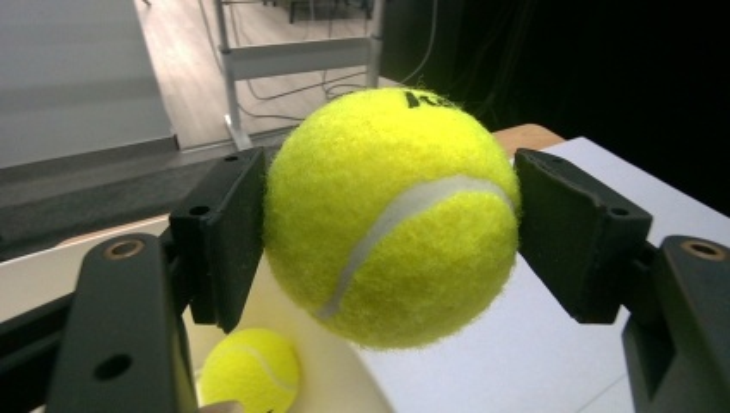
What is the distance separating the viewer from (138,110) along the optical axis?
146.2cm

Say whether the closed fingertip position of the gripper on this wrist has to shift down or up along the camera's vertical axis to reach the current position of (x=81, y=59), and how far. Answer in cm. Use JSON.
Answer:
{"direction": "up", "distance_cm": 49.6}

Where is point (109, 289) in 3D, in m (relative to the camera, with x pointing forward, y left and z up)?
(0.060, 0.041, -0.013)

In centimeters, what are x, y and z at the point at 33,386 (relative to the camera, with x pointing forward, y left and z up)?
(6.2, 5.5, -3.0)

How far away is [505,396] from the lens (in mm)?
303

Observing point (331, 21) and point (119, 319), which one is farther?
point (331, 21)

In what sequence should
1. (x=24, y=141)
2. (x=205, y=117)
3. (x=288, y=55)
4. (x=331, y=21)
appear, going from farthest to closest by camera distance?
(x=331, y=21) > (x=205, y=117) > (x=288, y=55) > (x=24, y=141)

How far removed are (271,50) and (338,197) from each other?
1.787 m

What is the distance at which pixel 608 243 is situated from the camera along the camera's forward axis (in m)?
0.073

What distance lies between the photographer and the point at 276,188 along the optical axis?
0.079 meters

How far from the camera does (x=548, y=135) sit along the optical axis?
27.61 inches

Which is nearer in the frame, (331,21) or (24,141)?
(24,141)

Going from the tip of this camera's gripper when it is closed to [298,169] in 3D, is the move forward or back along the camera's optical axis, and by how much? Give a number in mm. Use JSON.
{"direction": "back", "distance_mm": 35}

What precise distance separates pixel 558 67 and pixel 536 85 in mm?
112

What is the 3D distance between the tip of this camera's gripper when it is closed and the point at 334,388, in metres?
0.153

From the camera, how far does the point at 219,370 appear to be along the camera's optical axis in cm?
24.1

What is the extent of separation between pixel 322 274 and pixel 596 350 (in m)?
0.372

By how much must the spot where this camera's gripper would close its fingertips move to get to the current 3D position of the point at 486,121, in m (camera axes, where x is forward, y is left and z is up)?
(1.501, -0.520, 0.364)

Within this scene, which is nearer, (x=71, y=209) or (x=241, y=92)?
(x=71, y=209)

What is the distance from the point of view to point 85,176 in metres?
1.483

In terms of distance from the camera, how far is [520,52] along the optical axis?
4.826 ft

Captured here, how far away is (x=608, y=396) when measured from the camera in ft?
1.020

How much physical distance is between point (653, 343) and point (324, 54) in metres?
1.941

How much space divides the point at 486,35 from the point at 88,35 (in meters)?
1.499

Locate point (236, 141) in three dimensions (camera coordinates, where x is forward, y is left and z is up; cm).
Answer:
(171.4, 58.8, 29.8)

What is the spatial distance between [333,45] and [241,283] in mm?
1921

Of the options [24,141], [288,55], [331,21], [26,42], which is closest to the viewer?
[26,42]
